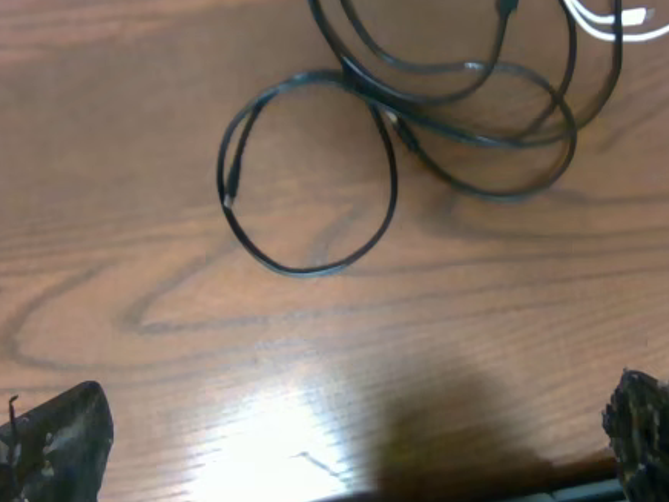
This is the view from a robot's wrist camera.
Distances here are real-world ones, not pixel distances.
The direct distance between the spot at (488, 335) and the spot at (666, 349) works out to 11.9 centimetres.
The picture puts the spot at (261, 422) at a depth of 34.6 centimetres.
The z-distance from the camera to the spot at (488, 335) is 34.0 centimetres.
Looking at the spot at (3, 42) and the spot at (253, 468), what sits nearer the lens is the spot at (253, 468).
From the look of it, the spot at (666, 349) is 32.8 centimetres from the camera.
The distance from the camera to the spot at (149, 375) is 35.8 centimetres.
